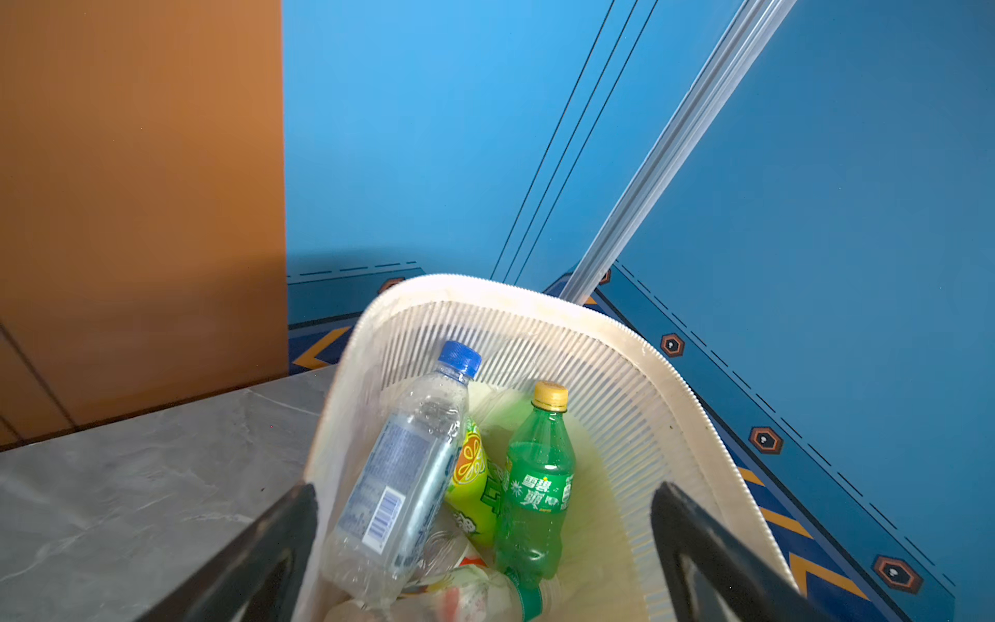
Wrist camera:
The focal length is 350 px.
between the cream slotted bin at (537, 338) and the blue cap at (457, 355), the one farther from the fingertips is the cream slotted bin.
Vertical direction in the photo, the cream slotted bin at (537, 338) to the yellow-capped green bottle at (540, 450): down.
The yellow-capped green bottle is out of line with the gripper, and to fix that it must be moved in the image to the left.
